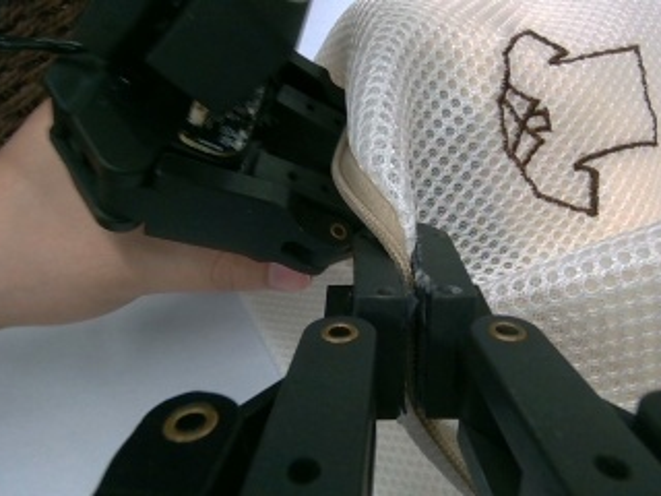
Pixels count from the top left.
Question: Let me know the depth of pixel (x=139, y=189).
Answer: 4.3 in or so.

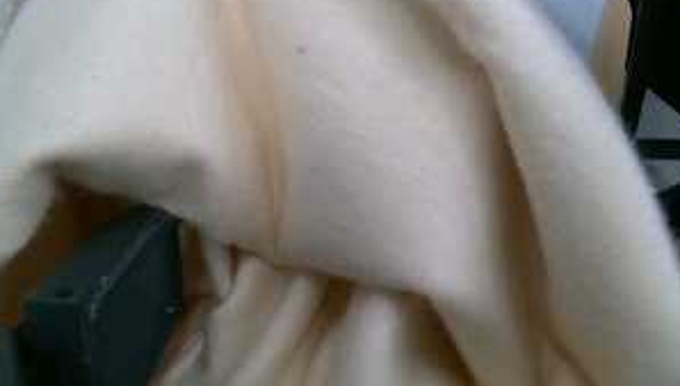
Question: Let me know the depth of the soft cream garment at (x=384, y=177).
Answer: 3.1 in or so.

